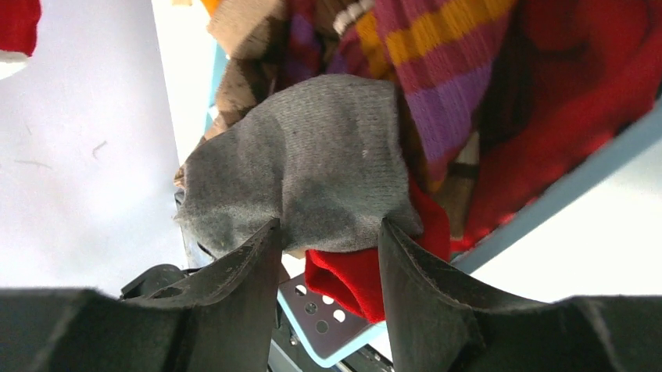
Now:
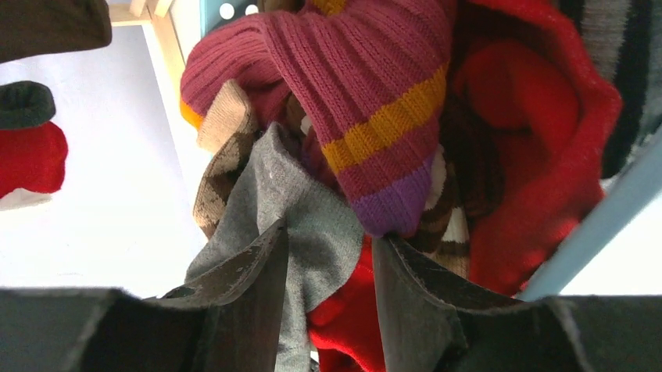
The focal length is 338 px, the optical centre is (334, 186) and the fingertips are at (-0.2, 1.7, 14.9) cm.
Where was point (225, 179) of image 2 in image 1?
[252, 65]
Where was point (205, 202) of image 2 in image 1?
[232, 86]
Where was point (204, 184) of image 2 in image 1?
[233, 65]
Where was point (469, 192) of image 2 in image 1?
[493, 115]
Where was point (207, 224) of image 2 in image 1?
[230, 109]
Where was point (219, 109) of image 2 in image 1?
out of view
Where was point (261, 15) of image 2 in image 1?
out of view
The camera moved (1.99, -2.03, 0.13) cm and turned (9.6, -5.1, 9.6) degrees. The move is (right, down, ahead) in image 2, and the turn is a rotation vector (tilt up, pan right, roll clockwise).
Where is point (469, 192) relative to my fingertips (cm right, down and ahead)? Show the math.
Same point in image 1: (493, 115)
Lens distortion: small
Without the rotation = (493, 115) rotated by (-9.6, 5.1, -9.6) degrees = (516, 142)
Parallax in y = 142 − 192 = -50 px
Pixels from centre = 142 − 186 = -44 px
Depth = (focal length × move down − pixels from centre × move ahead) / parallax = (338 × (-2.03) − (-44) × 0.13) / (-50) = (-686.14 − (-5.72)) / (-50) = -680.42 / (-50) = 13.6 cm
Right of the camera = (x − centre x) × depth / focal length = (469 − 334) × 13.6 / 338 = 5.4 cm
Down from the camera = (y − centre y) × depth / focal length = (192 − 186) × 13.6 / 338 = 0.2 cm
From the fingertips = (right, down, depth) − fingertips = (5.4, 0.2, 13.6) − (-0.2, 1.7, 14.9) = (5.6, -1.5, -1.3) cm
Between the fingers? no
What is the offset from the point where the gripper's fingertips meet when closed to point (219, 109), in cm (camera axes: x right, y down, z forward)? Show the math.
Same point in image 1: out of view, so can't triangulate
Depth ≈ 18.4 cm
Right of the camera = (x − centre x) × depth / focal length = (219 − 334) × 18.4 / 338 = -6.3 cm
Down from the camera = (y − centre y) × depth / focal length = (109 − 186) × 18.4 / 338 = -4.2 cm
From the fingertips = (right, down, depth) − fingertips = (-6.3, -4.2, 18.4) − (-0.2, 1.7, 14.9) = (-6.1, -5.9, 3.5) cm
Between the fingers? no
